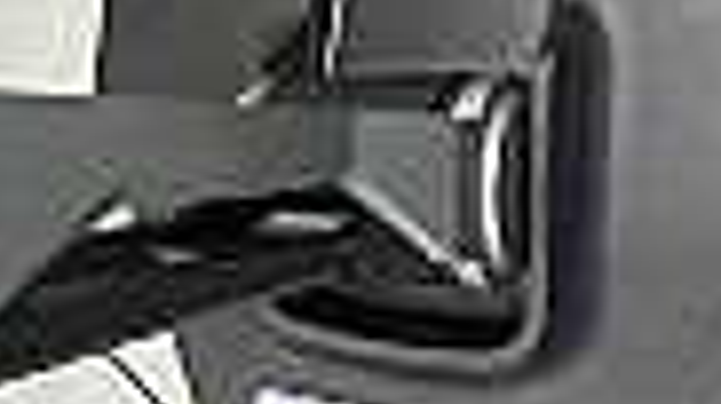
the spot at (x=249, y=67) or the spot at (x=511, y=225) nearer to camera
spot at (x=511, y=225)
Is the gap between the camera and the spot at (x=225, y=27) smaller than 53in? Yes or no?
Yes
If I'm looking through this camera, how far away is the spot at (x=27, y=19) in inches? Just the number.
45.5
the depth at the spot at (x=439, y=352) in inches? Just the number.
16.5
